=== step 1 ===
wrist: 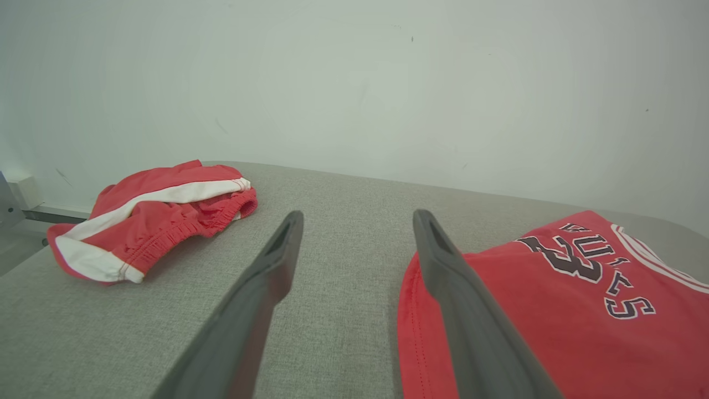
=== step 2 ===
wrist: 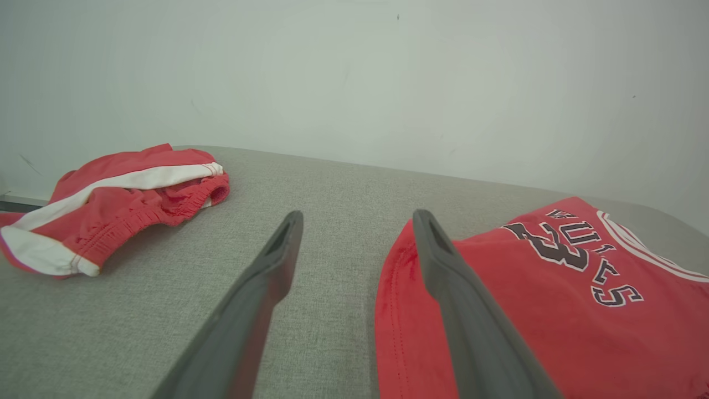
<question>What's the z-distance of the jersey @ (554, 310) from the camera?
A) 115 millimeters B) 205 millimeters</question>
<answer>B) 205 millimeters</answer>
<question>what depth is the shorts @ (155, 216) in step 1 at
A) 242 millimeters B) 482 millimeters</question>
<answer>A) 242 millimeters</answer>
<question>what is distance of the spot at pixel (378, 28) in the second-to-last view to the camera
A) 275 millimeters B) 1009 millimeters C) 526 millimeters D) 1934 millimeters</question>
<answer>C) 526 millimeters</answer>
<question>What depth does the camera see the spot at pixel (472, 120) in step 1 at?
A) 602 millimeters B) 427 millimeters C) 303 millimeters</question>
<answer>A) 602 millimeters</answer>
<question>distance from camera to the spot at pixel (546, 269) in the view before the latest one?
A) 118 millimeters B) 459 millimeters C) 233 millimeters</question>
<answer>C) 233 millimeters</answer>
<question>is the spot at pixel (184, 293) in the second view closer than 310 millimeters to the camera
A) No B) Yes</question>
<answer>B) Yes</answer>
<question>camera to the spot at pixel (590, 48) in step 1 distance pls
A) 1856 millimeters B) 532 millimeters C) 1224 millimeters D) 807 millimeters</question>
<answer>B) 532 millimeters</answer>
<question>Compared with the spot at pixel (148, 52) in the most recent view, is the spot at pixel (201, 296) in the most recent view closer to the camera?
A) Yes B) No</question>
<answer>A) Yes</answer>
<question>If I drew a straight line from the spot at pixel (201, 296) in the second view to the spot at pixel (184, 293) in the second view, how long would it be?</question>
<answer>14 millimeters</answer>
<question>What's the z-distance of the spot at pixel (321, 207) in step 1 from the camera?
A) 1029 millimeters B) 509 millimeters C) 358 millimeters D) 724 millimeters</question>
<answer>C) 358 millimeters</answer>
